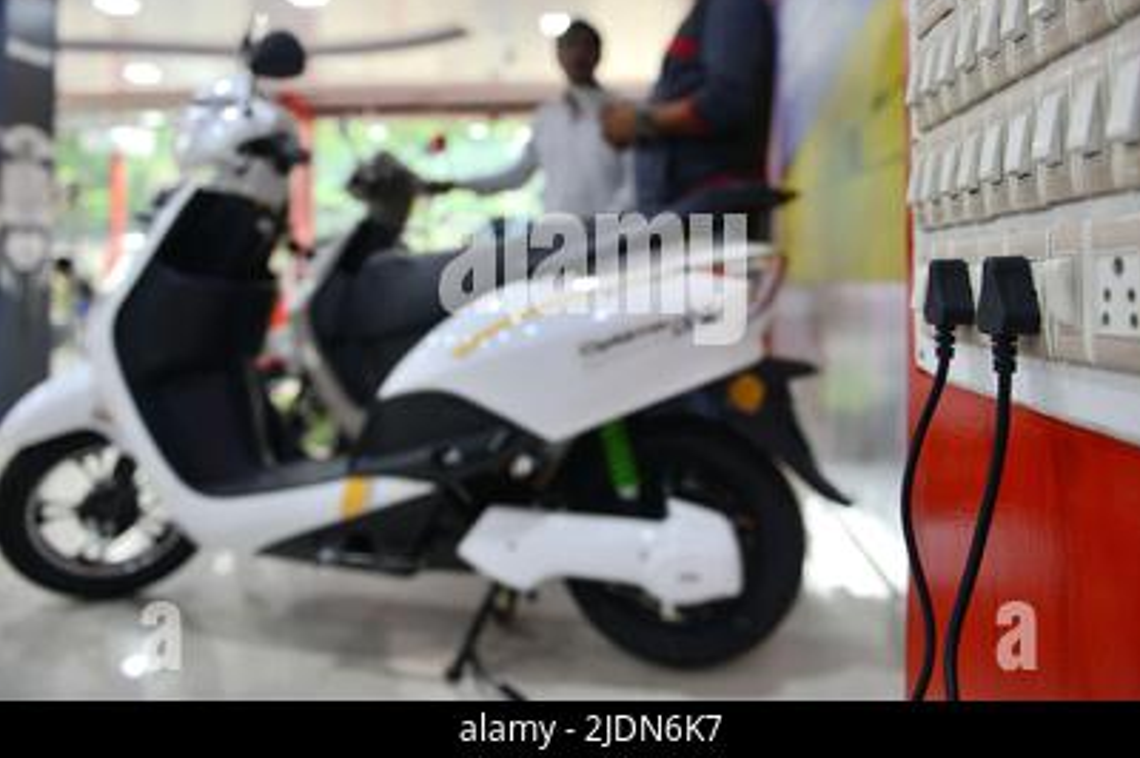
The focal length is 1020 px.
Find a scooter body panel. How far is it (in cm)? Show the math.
Location: (585, 349)
Edge pixels: (383, 386), (765, 320)
Size in the image = sqrt((765 - 383)^2 + (386 - 320)^2) = 388 px
Physical size ≈ 85.6 cm
Depth = focal length * physical size / size in the image = 1020 * 85.6 / 388 = 225.0 cm
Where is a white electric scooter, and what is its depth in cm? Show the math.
Location: (431, 423)
Edge pixels: (38, 388), (836, 497)
Size in the image = sqrt((836 - 38)^2 + (497 - 388)^2) = 805 px
Physical size ≈ 186.5 cm
Depth = focal length * physical size / size in the image = 1020 * 186.5 / 805 = 236.3 cm
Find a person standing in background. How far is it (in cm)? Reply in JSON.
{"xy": [705, 75], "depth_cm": 240.1}
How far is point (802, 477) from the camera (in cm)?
231.8
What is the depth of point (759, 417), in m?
2.334
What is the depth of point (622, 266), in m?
2.246
